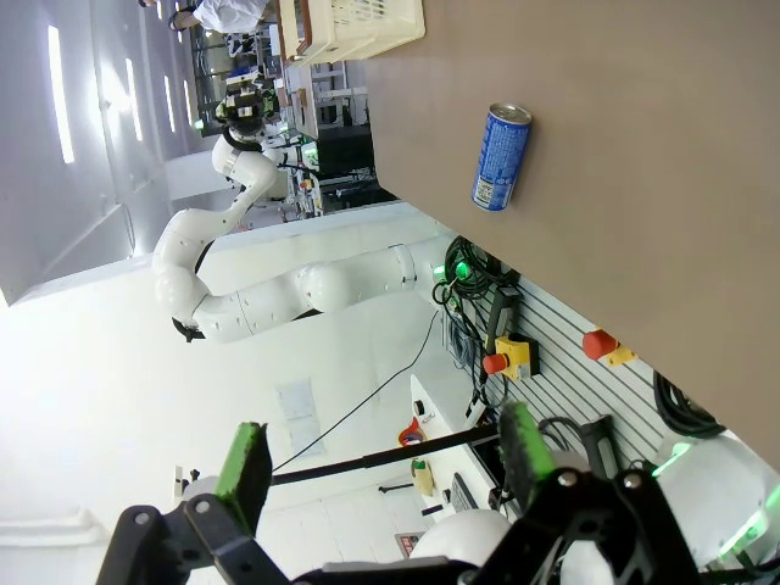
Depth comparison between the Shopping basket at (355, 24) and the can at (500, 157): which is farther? the Shopping basket
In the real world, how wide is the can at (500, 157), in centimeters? It measures about 5.2 centimeters.
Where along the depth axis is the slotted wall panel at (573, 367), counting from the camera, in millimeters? Its depth is about 725 millimeters.
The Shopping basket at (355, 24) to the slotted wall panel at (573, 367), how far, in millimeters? The distance is about 688 millimeters.
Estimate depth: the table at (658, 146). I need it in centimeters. Close to 31.1 centimeters.
